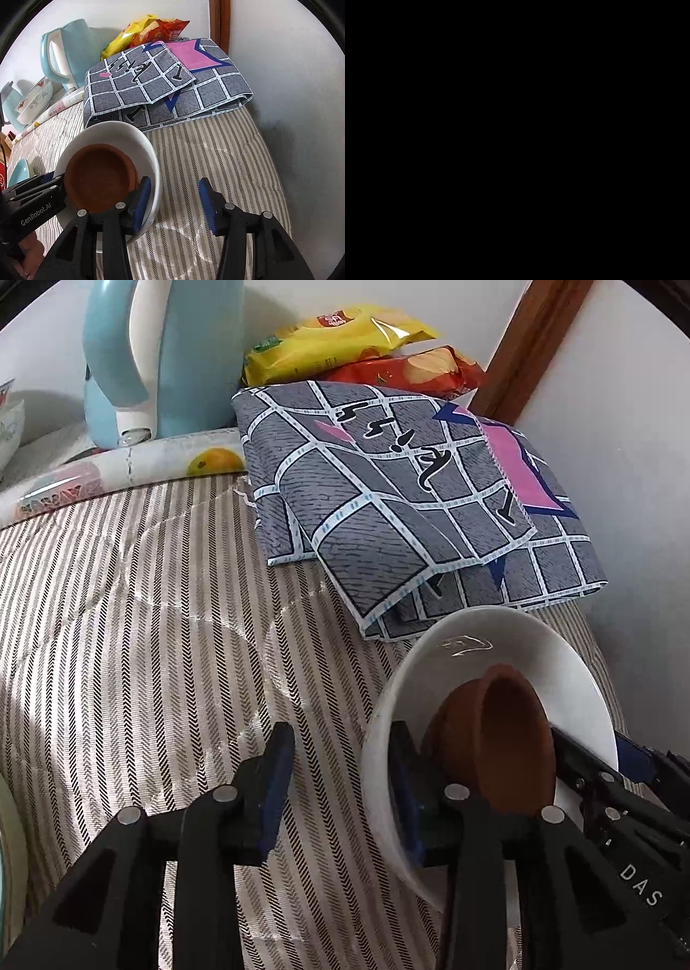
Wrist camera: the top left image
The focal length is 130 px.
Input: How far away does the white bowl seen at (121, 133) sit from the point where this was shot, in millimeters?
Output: 123 millimeters
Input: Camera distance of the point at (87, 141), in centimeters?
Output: 12.3 centimeters
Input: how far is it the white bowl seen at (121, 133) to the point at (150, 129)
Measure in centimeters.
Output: 6.5 centimeters
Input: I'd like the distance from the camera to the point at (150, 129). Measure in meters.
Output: 0.184 meters
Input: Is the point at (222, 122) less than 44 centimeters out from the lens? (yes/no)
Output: yes
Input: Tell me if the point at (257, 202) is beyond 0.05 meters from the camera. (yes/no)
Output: yes
